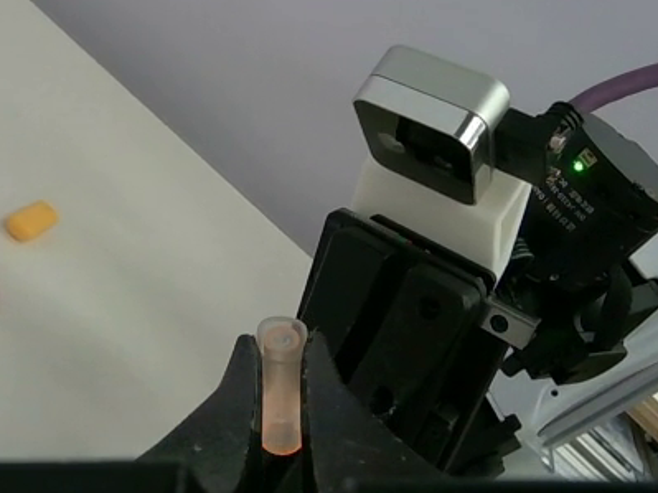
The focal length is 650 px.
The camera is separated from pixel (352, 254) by 8.4 inches.
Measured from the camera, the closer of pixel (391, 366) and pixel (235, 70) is pixel (391, 366).
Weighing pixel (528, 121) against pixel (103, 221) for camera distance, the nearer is pixel (528, 121).
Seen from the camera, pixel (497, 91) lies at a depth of 7.4 inches.
